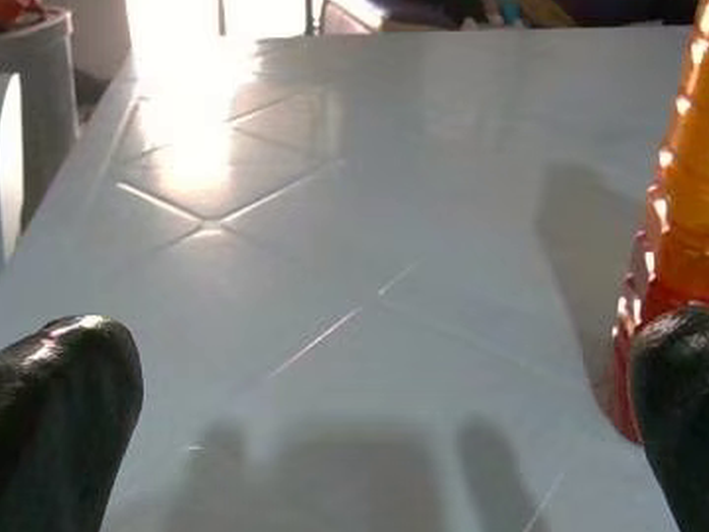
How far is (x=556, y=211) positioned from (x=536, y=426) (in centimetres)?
18.9

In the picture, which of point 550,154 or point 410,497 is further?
point 550,154

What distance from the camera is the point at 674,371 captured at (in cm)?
9.3

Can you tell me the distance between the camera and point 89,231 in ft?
1.311

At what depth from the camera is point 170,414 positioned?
0.267 metres

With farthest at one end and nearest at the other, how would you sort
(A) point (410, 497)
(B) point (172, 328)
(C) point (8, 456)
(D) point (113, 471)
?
(B) point (172, 328) → (A) point (410, 497) → (D) point (113, 471) → (C) point (8, 456)

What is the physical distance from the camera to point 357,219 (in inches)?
16.40

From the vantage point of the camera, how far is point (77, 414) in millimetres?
83

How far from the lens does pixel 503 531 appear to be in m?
0.223

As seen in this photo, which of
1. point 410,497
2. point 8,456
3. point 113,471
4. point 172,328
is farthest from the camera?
point 172,328

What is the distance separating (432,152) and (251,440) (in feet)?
0.977

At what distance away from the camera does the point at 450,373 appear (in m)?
0.293

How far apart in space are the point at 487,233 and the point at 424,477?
0.611ft

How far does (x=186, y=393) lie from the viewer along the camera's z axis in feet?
0.915

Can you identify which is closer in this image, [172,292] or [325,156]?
[172,292]

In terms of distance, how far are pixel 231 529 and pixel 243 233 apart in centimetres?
20.1

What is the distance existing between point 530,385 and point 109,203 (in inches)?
10.04

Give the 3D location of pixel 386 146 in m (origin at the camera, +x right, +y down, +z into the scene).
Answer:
(0.020, -0.076, 0.519)

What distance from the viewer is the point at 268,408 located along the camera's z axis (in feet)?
0.892

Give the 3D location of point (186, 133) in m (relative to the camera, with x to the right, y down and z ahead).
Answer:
(-0.115, -0.090, 0.543)

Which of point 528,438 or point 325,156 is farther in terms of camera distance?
point 325,156

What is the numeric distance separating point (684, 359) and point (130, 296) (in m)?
0.283

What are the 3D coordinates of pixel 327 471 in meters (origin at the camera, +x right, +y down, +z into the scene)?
(-0.008, 0.064, 0.244)
